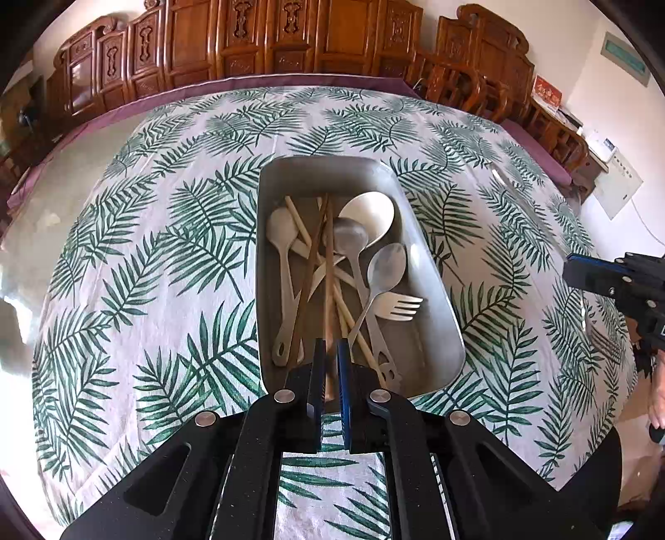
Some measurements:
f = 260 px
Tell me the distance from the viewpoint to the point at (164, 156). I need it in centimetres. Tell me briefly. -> The point at (164, 156) lies at roughly 28.8 cm from the camera.
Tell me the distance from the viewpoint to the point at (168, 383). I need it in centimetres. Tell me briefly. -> The point at (168, 383) lies at roughly 15.6 cm from the camera.
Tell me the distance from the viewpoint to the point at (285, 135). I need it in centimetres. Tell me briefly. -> The point at (285, 135) lies at roughly 32.6 cm from the camera.
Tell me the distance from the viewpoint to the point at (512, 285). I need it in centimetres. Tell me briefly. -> The point at (512, 285) lies at roughly 24.0 cm from the camera.
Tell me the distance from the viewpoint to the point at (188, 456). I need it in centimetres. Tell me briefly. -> The point at (188, 456) lies at roughly 5.0 cm from the camera.
